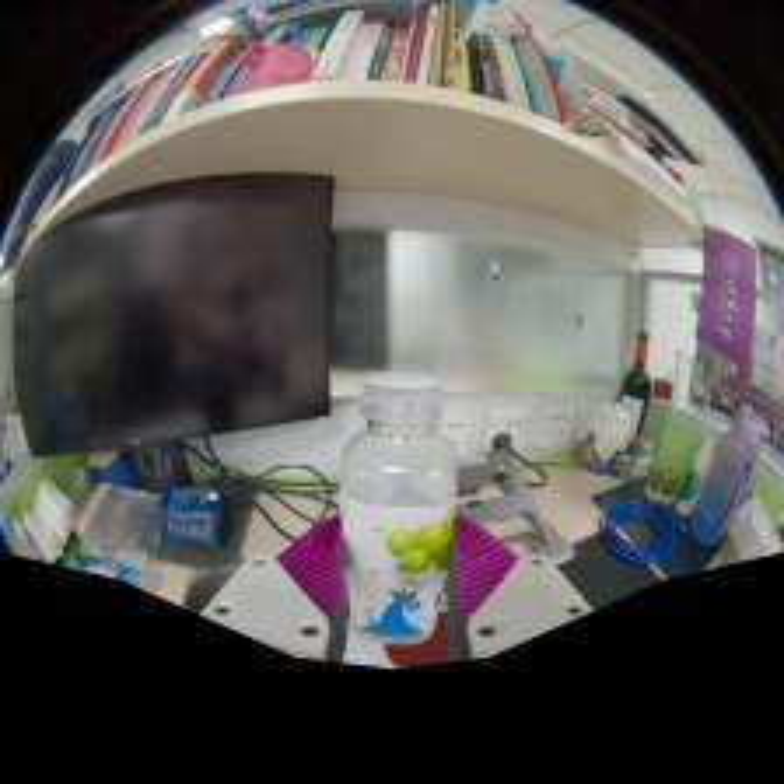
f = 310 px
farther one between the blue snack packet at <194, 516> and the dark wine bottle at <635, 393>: the dark wine bottle
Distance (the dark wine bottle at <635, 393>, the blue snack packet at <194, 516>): 792 mm
